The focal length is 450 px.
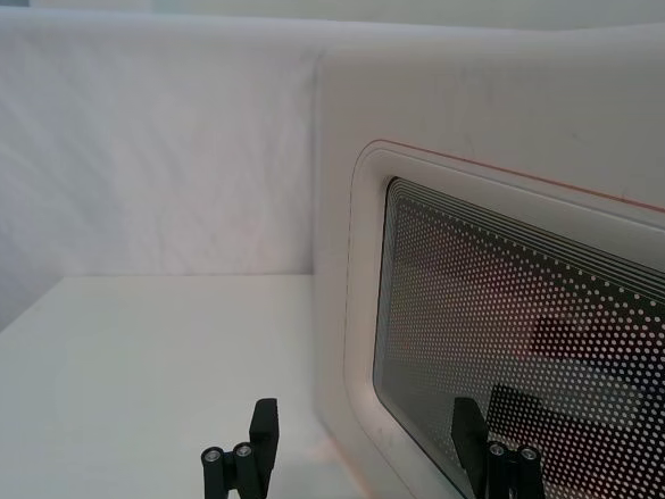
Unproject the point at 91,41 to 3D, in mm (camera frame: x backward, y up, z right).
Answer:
(-458, 210, -243)

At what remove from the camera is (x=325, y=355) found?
0.301 m

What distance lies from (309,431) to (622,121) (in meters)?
0.303

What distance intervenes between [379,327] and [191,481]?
172 mm

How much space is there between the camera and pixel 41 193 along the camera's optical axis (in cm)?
51.6

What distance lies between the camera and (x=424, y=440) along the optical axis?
0.226 meters

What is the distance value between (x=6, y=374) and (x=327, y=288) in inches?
12.14

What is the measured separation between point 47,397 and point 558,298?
15.30 inches

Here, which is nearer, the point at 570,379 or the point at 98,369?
the point at 570,379

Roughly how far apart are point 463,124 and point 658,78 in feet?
0.211

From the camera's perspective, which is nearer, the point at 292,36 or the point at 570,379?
the point at 570,379

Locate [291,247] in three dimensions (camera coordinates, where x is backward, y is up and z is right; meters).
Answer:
(-0.576, 0.003, -0.052)

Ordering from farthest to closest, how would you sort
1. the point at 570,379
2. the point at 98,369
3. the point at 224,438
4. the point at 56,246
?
the point at 56,246 → the point at 98,369 → the point at 224,438 → the point at 570,379

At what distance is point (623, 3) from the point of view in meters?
0.609

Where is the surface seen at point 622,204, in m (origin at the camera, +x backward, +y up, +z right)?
(-0.113, 0.012, 0.074)

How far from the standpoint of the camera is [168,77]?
478 millimetres

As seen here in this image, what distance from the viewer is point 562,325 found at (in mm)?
144

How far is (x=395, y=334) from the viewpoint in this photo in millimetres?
238

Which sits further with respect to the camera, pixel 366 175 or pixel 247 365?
pixel 247 365

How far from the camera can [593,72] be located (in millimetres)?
113

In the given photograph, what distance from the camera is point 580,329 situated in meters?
0.138

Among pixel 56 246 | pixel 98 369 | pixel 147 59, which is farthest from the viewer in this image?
pixel 56 246

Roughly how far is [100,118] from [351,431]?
420 mm
